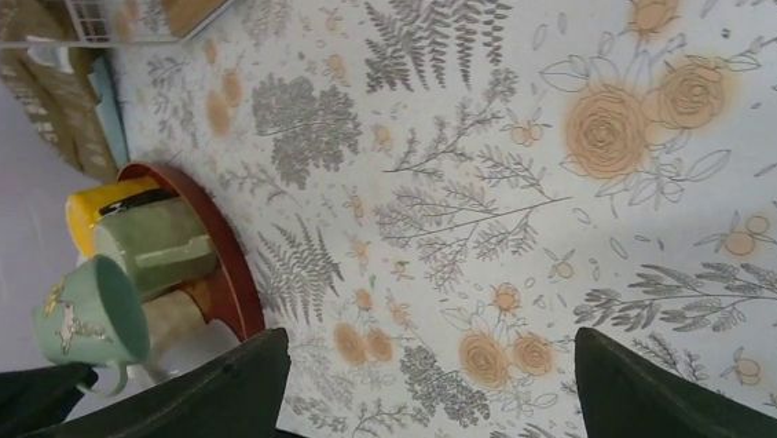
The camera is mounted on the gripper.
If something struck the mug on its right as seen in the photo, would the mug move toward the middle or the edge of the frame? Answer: The edge.
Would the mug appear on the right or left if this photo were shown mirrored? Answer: Right.
